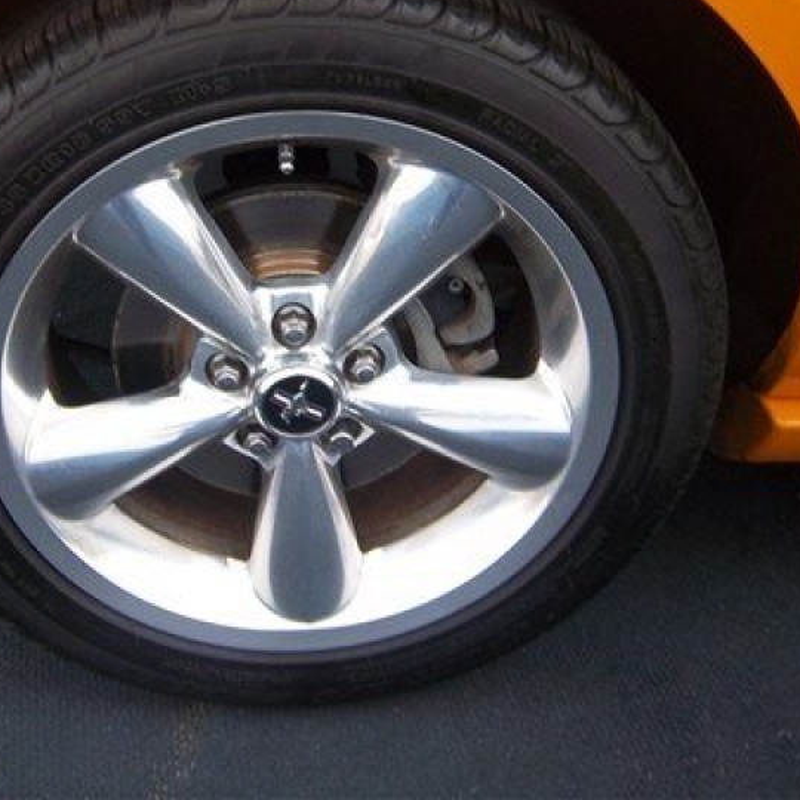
Quick check: how far is the five-spoke wheel near <291, 320> from the black tire near <252, 67>? No need to be exact.
0.2 meters

How far away does the black tire sit from the point where this was shot? No need to be exact.
1.4 meters

Using depth, how far is the brake rotor near <218, 468> from the wheel rim lip near <482, 505>? No need to be exact.
0.2 meters

What's the as-the-crow-flies distance from the silver alloy wheel near <297, 394> to the spot at pixel <662, 354>? No need to be exact.
0.3 meters

How far is the spot at pixel <599, 91> located from the spot at pixel <187, 123>? No need to be exact.
0.3 meters

